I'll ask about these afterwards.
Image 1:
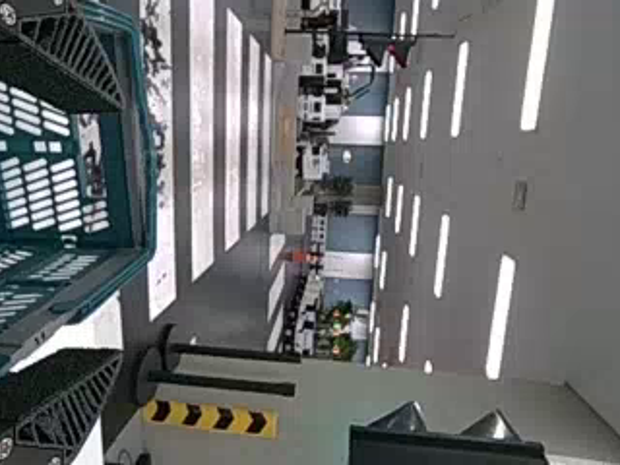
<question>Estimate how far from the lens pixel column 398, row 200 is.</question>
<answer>10.74 meters, roughly.</answer>
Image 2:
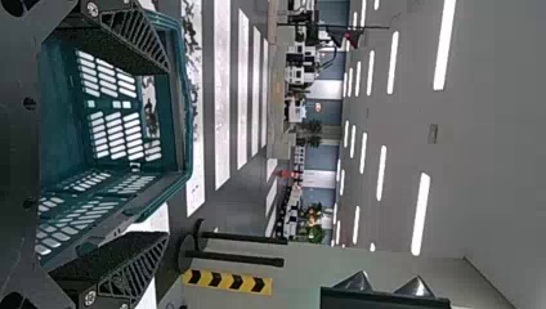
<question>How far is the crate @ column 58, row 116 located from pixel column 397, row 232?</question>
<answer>Somewhere around 5.39 meters.</answer>
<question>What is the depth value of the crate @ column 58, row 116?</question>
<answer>I'd estimate 0.35 meters.</answer>
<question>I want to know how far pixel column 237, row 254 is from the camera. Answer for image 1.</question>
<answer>Somewhere near 4.54 meters.</answer>
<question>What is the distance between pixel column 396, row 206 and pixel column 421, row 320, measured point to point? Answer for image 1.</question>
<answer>4.17 meters or so.</answer>
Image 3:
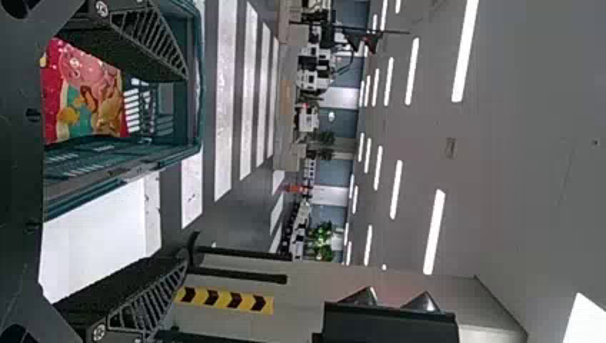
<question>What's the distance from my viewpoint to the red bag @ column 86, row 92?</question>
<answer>Looks like 0.36 meters.</answer>
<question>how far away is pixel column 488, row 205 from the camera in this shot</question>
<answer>Depth: 2.96 meters.</answer>
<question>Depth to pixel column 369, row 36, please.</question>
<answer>It's 5.89 meters away.</answer>
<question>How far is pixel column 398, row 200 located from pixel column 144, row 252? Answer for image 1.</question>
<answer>10.67 meters or so.</answer>
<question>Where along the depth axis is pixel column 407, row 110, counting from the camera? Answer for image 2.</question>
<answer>Depth: 4.84 meters.</answer>
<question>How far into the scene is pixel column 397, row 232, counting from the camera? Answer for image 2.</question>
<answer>It's about 4.92 meters away.</answer>
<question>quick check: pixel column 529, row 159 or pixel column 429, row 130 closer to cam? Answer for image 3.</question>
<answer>It's pixel column 529, row 159.</answer>
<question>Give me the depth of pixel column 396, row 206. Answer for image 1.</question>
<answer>It's about 10.97 meters away.</answer>
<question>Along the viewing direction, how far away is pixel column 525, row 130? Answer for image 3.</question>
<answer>Looks like 2.51 meters.</answer>
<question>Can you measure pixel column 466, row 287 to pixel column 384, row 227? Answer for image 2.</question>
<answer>Best guess: 3.47 meters.</answer>
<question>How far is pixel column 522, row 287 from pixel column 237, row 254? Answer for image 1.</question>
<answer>About 2.74 meters, straight-line.</answer>
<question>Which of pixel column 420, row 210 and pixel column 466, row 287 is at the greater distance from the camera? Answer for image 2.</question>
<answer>Pixel column 420, row 210 is further.</answer>
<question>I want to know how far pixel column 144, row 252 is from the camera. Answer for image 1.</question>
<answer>Maybe 0.36 meters.</answer>
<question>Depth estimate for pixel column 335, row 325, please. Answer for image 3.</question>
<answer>Roughly 1.66 meters.</answer>
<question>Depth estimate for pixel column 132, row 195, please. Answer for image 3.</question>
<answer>Pixel column 132, row 195 sits about 0.56 meters away.</answer>
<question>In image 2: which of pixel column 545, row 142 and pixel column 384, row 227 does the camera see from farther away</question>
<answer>That's pixel column 384, row 227.</answer>
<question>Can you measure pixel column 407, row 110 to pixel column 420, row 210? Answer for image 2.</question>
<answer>I get 1.81 meters.</answer>
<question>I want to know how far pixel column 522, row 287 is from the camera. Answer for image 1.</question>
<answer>I'd say 3.75 meters.</answer>
